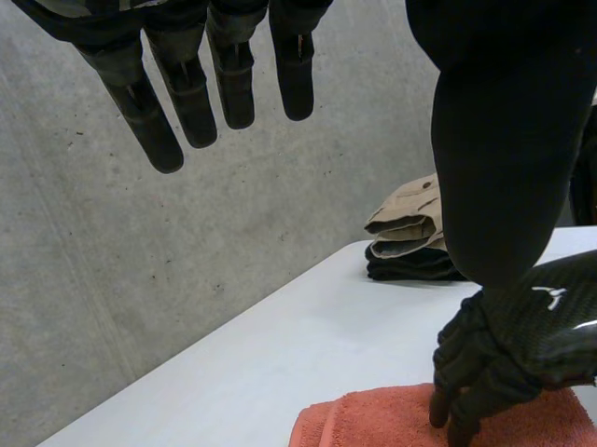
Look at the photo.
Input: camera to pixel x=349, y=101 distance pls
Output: 108.9 cm
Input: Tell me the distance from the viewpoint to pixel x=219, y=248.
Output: 76.5 cm
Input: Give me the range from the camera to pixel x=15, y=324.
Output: 52.8 cm
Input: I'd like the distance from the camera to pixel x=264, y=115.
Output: 86.8 cm
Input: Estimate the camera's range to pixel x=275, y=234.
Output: 86.6 cm
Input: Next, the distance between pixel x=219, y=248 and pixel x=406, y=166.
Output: 78.9 cm
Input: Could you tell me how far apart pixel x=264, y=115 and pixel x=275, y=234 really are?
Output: 28.5 cm
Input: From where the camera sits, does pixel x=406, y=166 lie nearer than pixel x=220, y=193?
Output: no
